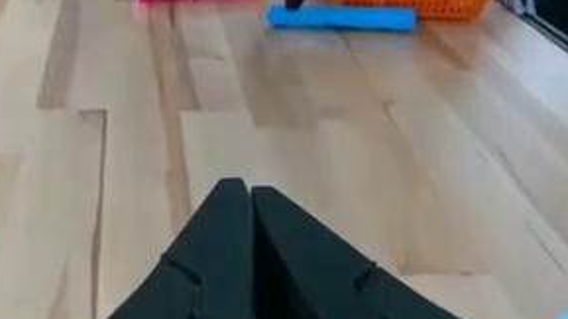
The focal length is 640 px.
Find the depth of the spot at pixel (539, 97).
[1] 1.870 m
[2] 0.458 m
[3] 0.925 m
2
For my depth test, please say which of the spot at pixel (517, 231) and the spot at pixel (52, 286) is the farther object.
[1] the spot at pixel (517, 231)
[2] the spot at pixel (52, 286)
1
is the spot at pixel (246, 251) further away than 0.03 m from cam
[1] Yes
[2] No
1
I'd like the distance from the camera to the spot at pixel (423, 77).
[1] 0.222 m
[2] 0.106 m
[3] 0.463 m
[4] 0.051 m
3
What's the distance to the spot at pixel (221, 24) from the camera position?
[1] 0.499 m
[2] 0.829 m
[3] 1.378 m
1
i need the depth for the spot at pixel (195, 312)
[1] 0.014 m
[2] 0.065 m
[3] 0.139 m
[4] 0.030 m
2
